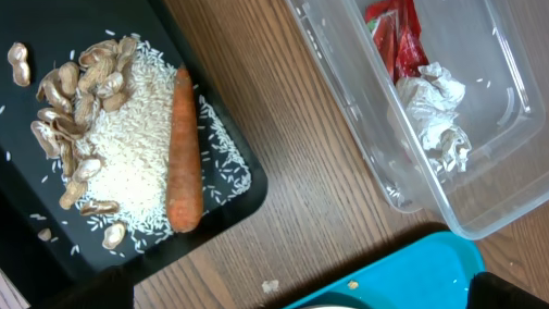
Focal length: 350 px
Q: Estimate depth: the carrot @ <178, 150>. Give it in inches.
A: Its depth is about 10.6 inches.
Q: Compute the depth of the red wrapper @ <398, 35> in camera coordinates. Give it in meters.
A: Its depth is about 0.290 meters.
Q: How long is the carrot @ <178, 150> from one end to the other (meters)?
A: Approximately 0.126 meters.
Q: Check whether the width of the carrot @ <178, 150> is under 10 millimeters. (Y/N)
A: N
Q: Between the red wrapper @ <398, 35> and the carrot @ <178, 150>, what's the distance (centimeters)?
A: 19.9 centimeters
